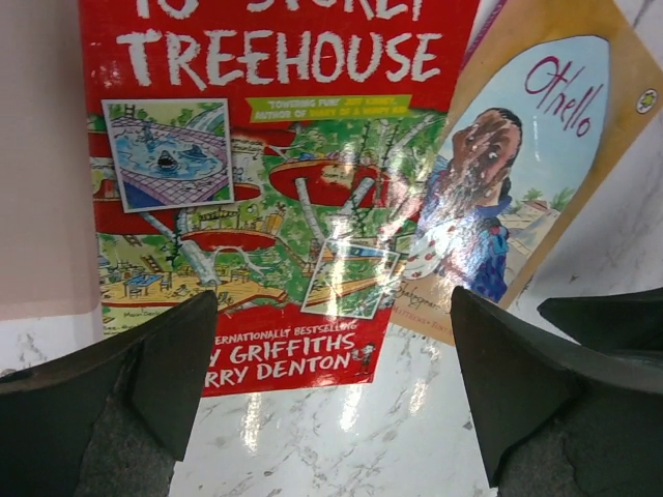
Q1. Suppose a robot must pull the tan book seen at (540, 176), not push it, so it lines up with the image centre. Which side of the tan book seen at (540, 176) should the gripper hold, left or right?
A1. Left.

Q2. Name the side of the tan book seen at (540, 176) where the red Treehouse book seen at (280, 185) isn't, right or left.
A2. Right.

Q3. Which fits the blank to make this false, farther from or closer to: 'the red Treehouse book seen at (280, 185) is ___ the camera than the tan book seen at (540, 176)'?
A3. Farther from.

